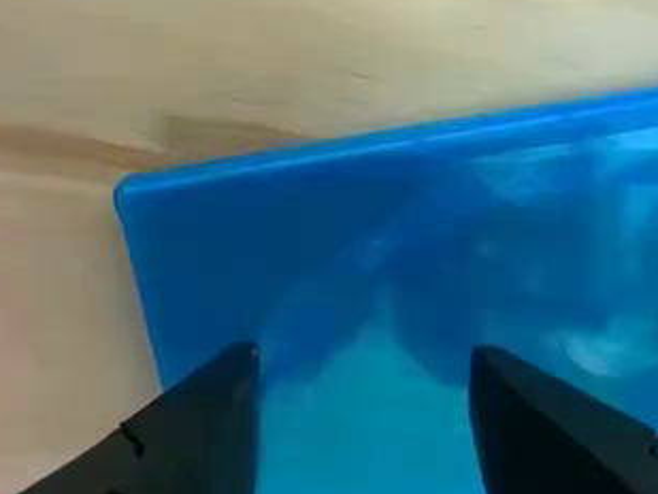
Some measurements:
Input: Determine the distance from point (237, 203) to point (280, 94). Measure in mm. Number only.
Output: 18
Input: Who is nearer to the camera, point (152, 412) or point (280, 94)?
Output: point (152, 412)
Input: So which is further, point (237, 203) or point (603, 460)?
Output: point (237, 203)
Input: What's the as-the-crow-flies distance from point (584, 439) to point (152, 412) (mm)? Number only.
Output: 48
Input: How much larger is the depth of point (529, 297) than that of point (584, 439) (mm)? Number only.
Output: 45
